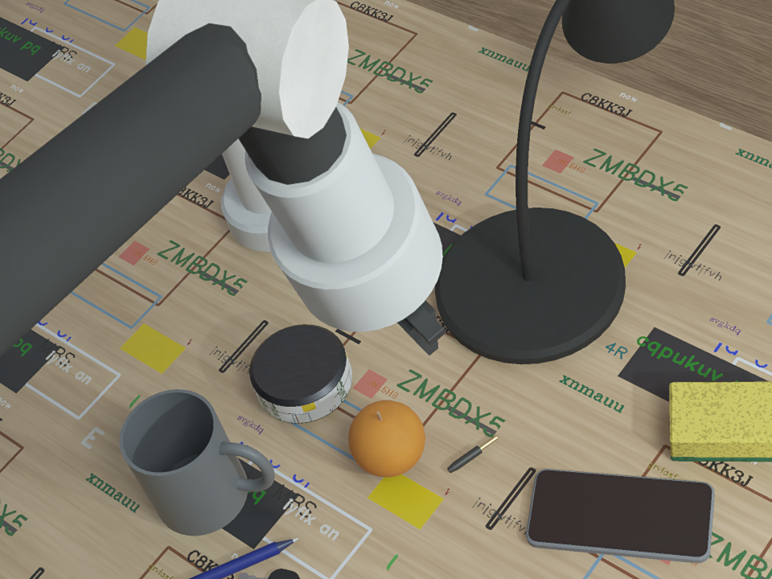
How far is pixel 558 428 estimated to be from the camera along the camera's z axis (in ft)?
4.014

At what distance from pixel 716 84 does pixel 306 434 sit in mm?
1335

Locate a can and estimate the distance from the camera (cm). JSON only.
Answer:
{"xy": [301, 373], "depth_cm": 126.0}

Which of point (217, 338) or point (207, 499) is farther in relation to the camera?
point (217, 338)

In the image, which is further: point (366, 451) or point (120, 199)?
point (366, 451)

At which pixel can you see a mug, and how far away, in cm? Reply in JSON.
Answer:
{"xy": [176, 443], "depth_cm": 124.6}

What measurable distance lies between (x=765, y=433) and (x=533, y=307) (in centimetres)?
23.2

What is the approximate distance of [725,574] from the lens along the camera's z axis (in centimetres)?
112.0

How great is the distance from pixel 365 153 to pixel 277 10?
4.46 inches

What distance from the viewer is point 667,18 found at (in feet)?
4.202

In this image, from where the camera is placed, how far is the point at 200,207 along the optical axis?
1446 mm

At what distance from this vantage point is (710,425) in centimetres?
116.3

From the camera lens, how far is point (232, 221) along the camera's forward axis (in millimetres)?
1382

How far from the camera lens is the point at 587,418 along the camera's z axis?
122.4 centimetres

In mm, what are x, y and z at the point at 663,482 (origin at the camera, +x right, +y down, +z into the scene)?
(217, 152, 1167)

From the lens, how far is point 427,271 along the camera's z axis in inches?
30.86

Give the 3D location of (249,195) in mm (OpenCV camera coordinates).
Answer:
(-125, -86, 1360)

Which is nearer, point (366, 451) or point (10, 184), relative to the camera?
point (10, 184)

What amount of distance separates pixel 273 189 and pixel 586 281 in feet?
2.052
